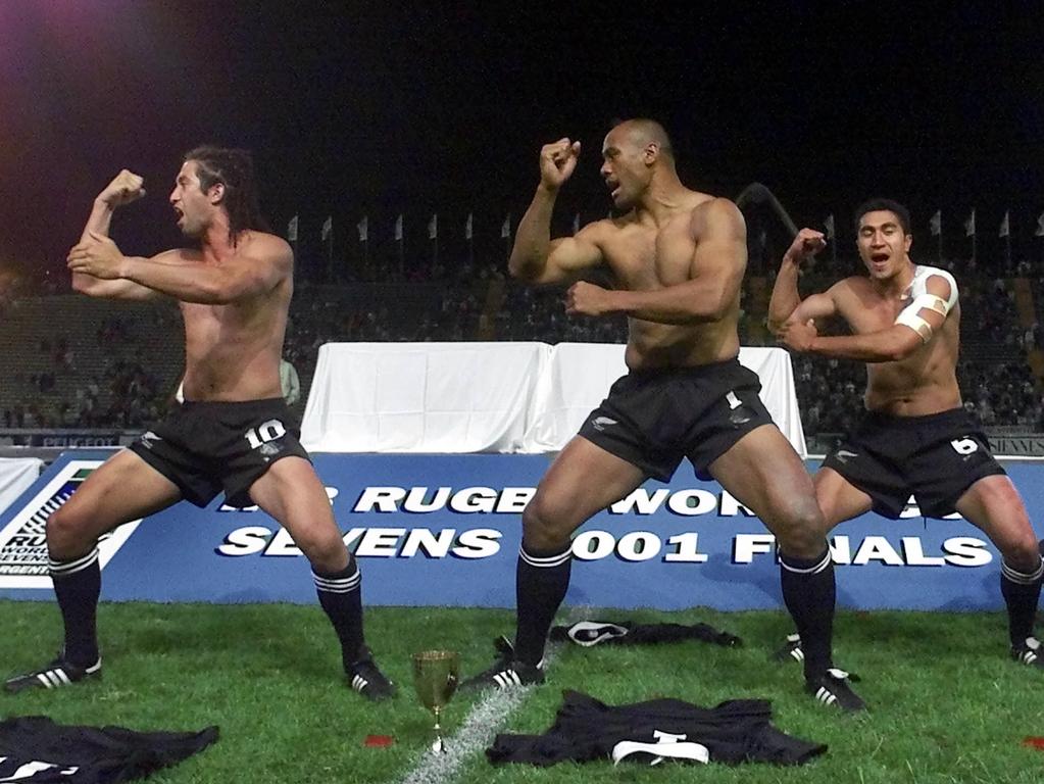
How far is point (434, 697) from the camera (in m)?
3.307
